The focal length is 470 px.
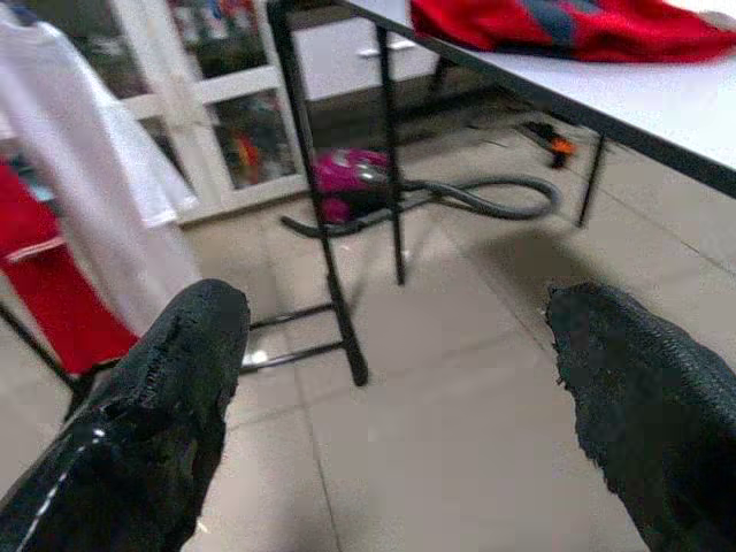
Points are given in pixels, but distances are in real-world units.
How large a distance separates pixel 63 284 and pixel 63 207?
148 millimetres

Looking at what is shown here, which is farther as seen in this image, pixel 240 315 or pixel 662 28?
pixel 662 28

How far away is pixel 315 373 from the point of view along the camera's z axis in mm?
1074

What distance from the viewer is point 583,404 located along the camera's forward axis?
0.289ft

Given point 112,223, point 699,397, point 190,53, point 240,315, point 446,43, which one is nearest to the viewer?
point 699,397

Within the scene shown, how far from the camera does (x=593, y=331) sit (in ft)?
0.275

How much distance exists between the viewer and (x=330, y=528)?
815 mm

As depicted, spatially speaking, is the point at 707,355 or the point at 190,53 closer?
the point at 707,355

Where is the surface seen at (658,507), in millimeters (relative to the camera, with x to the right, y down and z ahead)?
(43, 35, 69)

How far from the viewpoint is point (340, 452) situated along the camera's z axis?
915 millimetres

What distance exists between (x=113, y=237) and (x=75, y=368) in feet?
1.118

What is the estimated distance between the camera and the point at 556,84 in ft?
1.348

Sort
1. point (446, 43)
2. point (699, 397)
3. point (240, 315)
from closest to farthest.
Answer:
point (699, 397) → point (240, 315) → point (446, 43)

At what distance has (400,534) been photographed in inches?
31.43

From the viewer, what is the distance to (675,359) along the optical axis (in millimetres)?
67

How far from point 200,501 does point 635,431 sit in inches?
2.72

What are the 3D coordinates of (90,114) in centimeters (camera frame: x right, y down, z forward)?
(-40.3, -22.4, 67.7)

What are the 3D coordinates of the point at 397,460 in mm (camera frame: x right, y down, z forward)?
(56, 365, 888)

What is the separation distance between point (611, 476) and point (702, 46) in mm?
477

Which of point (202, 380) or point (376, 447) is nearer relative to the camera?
point (202, 380)

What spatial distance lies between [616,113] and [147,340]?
380mm

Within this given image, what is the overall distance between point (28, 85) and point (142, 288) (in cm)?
40.4

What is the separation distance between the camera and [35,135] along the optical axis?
0.782 metres
